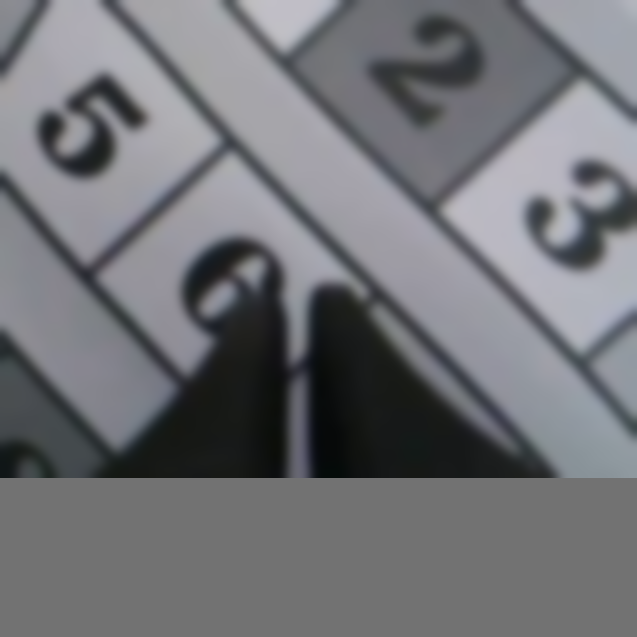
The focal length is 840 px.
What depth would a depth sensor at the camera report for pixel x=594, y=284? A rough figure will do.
19 centimetres.
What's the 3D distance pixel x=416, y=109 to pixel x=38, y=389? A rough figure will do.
11 centimetres.
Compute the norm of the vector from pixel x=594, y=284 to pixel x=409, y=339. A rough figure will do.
4 centimetres.
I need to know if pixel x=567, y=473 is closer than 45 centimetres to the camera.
Yes.
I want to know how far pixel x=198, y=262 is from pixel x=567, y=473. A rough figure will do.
9 centimetres.
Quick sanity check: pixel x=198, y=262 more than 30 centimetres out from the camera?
No.
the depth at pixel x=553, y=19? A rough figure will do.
19 centimetres.
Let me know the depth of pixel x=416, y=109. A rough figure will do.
19 centimetres.
